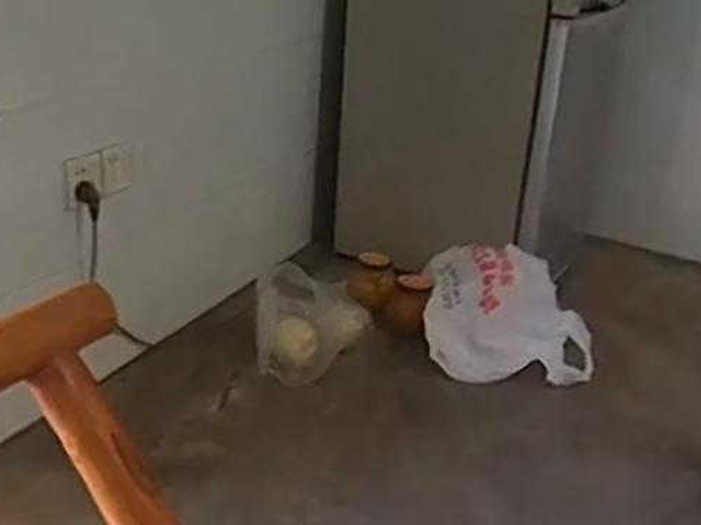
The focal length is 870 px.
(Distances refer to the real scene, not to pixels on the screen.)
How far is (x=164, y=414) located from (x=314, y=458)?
0.988ft

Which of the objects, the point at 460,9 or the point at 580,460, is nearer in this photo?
the point at 580,460

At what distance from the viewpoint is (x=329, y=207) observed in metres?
2.352

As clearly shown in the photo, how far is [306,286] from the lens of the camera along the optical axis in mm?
1691

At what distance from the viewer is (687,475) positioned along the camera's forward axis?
61.43 inches

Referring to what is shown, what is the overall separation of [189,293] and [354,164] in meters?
0.561

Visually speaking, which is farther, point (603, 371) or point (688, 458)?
point (603, 371)

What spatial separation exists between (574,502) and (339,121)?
117.7cm

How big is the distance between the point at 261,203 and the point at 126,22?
0.534m

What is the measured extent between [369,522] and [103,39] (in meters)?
1.251

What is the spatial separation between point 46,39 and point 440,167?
973mm

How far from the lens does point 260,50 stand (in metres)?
2.082

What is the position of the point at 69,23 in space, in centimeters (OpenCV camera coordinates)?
(-63.3, -53.8, 196.2)

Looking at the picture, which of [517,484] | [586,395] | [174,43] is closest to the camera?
[517,484]

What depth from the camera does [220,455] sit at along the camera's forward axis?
4.764ft

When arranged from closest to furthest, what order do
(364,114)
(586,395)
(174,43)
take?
(586,395) < (174,43) < (364,114)

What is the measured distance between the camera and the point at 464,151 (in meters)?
2.128

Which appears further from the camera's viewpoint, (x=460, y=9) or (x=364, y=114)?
(x=364, y=114)

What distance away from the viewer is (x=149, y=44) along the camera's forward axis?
6.576ft

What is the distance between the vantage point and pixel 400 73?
2.114 m

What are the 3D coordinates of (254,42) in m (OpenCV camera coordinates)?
(-0.227, -0.525, 2.069)

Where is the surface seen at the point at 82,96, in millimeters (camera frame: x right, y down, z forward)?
(-614, -380, 1993)

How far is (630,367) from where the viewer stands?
194.1cm
